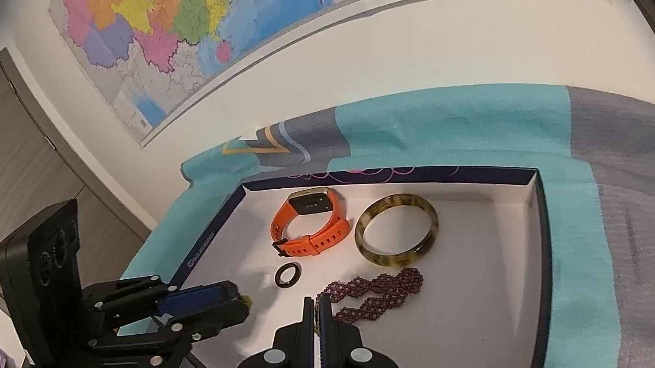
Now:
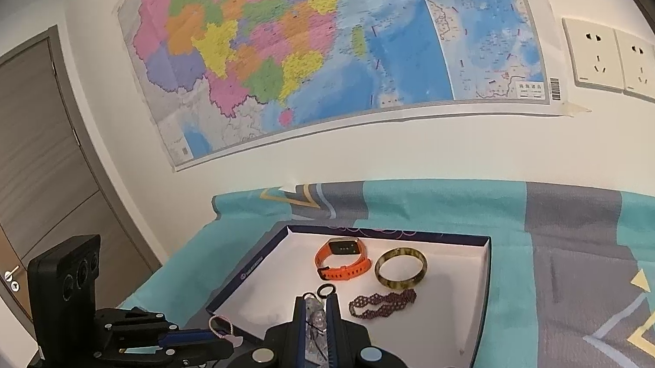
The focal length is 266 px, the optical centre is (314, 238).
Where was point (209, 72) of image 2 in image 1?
[136, 32]
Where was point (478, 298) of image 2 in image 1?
[526, 281]
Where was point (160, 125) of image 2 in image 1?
[115, 105]
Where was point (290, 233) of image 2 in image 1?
[247, 193]
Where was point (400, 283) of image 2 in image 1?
[394, 258]
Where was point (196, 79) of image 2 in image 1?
[128, 44]
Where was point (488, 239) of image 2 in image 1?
[535, 172]
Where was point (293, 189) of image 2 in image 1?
[254, 136]
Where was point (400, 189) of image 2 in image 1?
[386, 109]
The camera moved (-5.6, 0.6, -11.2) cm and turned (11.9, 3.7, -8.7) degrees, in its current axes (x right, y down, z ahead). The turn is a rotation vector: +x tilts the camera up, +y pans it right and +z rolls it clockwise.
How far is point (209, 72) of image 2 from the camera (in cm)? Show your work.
In image 1: (136, 32)
Lens distortion: too large to triangulate
Estimated depth ≈ 43.8 cm
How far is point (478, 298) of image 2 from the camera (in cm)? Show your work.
In image 1: (526, 281)
Lens distortion: too large to triangulate
Estimated depth ≈ 22.4 cm
